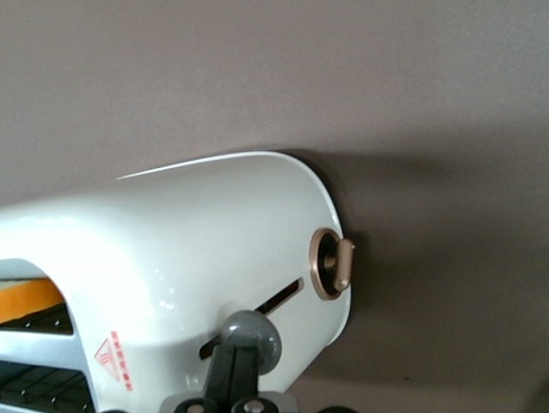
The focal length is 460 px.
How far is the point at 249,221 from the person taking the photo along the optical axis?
214mm

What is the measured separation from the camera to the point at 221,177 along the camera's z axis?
0.768ft

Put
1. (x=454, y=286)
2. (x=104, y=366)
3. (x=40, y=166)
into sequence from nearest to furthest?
1. (x=104, y=366)
2. (x=454, y=286)
3. (x=40, y=166)

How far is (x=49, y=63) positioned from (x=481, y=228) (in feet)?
1.215

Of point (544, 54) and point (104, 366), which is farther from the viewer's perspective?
point (544, 54)

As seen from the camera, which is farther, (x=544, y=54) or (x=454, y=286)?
(x=454, y=286)

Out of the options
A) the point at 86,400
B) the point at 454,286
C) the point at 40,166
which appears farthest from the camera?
the point at 40,166

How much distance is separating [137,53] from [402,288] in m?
0.257

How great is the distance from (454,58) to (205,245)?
16.7 cm

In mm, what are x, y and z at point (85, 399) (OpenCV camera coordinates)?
(-92, 93, 221)

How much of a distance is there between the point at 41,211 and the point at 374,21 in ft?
0.659

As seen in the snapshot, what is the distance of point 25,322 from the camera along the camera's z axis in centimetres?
22.7

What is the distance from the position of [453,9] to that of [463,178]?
9.0 cm

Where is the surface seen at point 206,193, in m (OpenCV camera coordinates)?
(-0.031, -0.006, 0.211)

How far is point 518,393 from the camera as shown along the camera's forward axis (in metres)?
0.263

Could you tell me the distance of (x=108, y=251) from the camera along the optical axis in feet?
0.558

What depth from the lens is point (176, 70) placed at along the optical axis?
33.5 cm

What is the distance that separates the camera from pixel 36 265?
0.184 metres

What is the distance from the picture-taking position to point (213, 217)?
199 mm

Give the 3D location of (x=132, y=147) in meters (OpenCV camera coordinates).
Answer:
(-0.115, -0.048, 0.371)

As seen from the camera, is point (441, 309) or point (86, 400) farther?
point (441, 309)

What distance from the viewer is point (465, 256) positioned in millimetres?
263

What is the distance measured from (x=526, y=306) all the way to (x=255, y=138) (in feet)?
0.630
